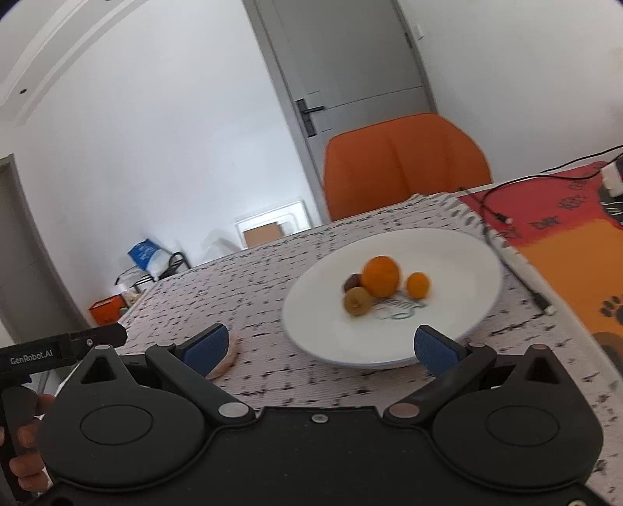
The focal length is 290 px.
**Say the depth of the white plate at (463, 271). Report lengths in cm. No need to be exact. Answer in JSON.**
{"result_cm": 26}

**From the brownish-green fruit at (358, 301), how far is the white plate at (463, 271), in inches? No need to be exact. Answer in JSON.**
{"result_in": 4}

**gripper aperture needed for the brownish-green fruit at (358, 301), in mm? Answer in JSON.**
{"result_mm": 27}

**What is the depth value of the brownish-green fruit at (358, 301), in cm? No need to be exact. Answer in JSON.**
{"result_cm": 27}

